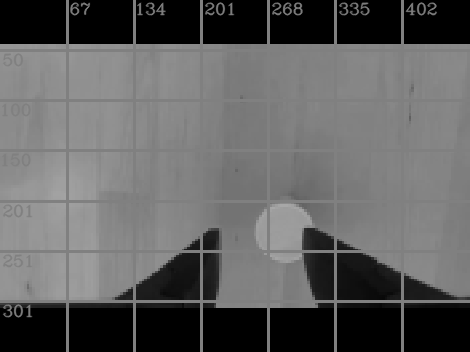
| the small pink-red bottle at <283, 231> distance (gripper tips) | 1.7 cm. |
